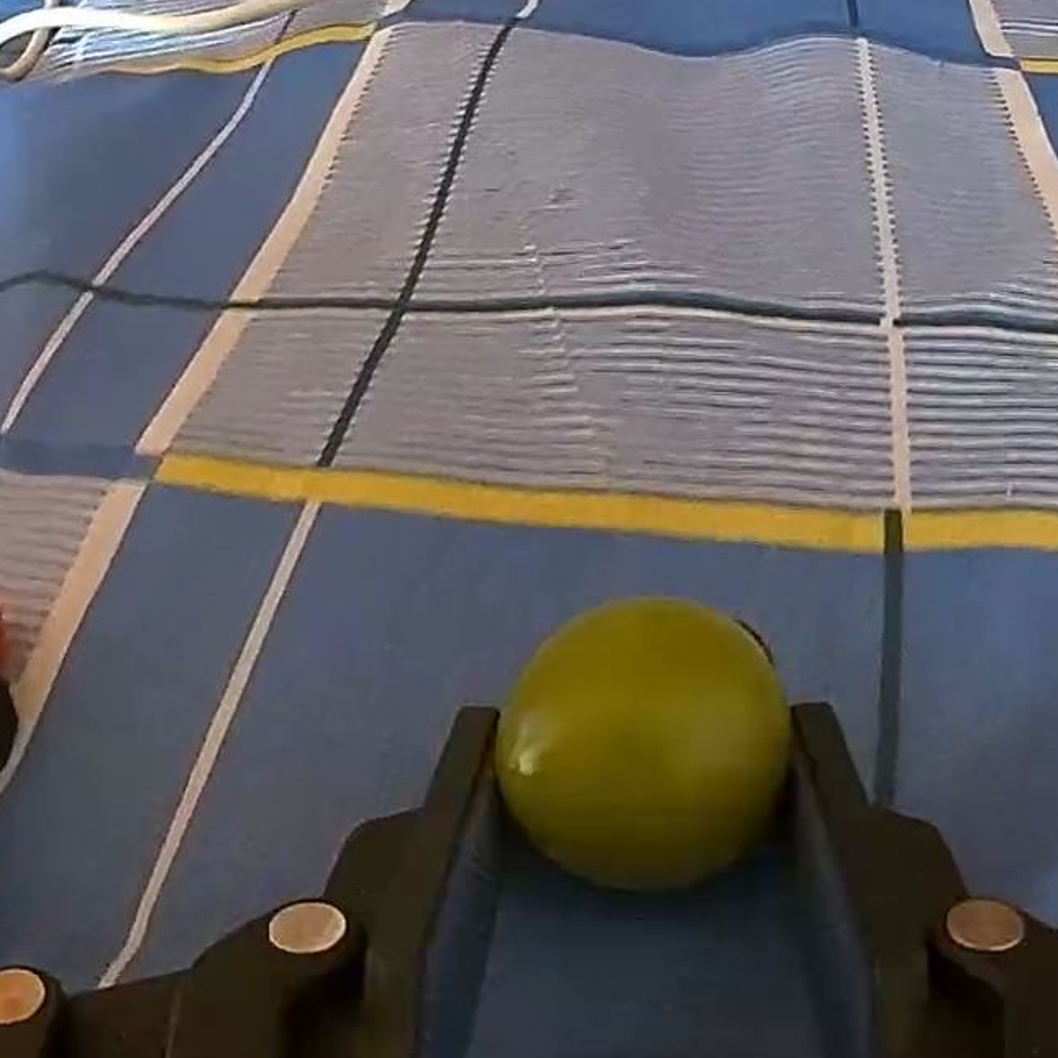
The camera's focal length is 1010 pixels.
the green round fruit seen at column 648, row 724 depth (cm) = 10.1
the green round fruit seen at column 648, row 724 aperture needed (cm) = 3.1
